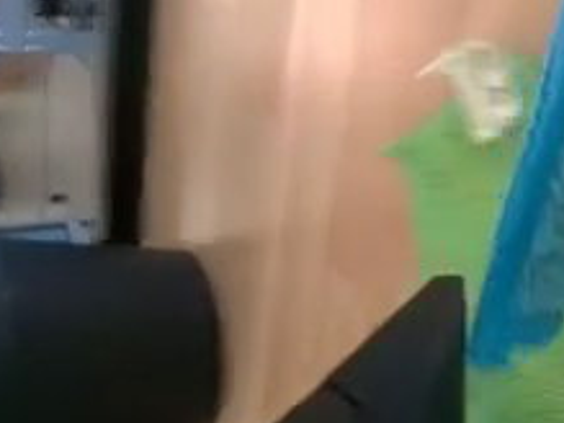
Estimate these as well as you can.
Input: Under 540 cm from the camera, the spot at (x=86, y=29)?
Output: yes
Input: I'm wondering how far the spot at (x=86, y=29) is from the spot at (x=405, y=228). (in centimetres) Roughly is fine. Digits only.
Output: 312
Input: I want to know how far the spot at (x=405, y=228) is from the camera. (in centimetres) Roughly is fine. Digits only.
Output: 22
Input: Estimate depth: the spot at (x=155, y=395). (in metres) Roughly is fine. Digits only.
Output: 0.34
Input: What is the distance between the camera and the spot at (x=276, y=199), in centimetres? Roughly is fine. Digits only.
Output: 30
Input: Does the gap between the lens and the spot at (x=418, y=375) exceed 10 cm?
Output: no
